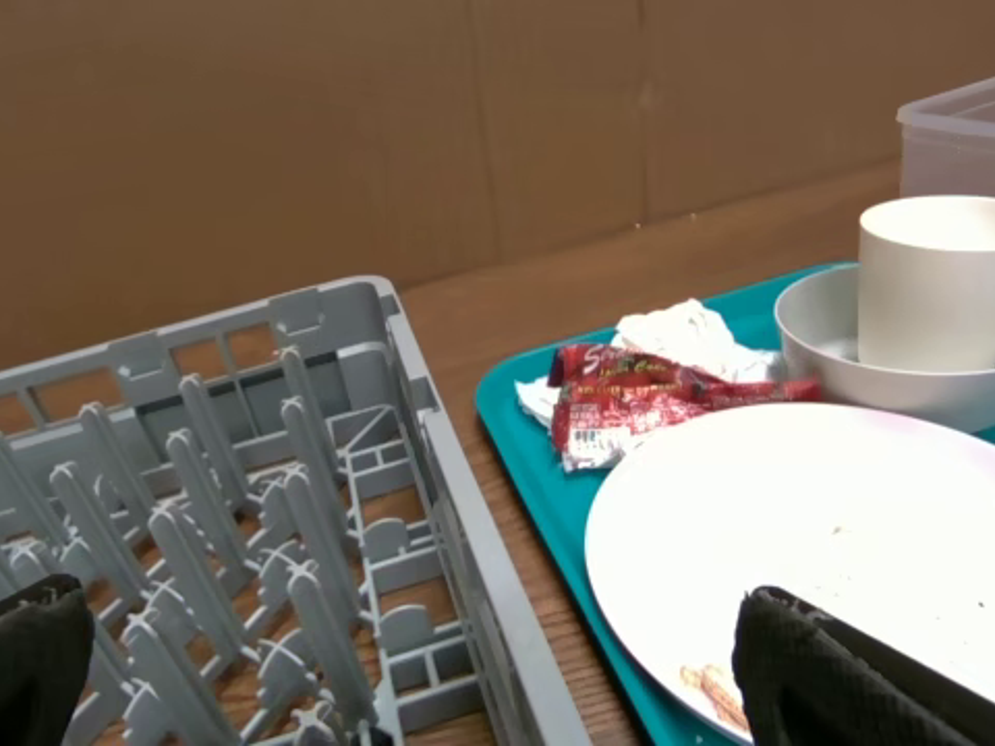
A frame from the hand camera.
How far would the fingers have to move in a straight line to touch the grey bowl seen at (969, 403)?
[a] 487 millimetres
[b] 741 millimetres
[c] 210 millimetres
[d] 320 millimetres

d

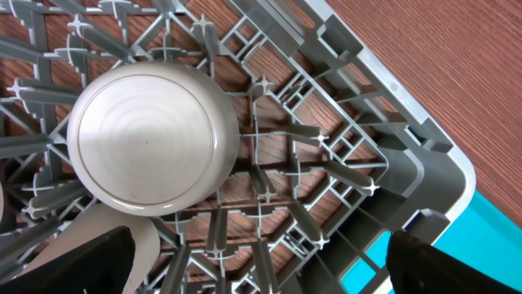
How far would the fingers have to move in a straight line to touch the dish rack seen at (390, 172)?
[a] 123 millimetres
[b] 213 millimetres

b

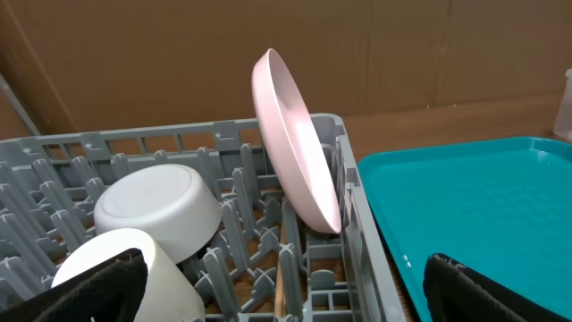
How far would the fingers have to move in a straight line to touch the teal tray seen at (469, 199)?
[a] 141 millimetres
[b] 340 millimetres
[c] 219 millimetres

b

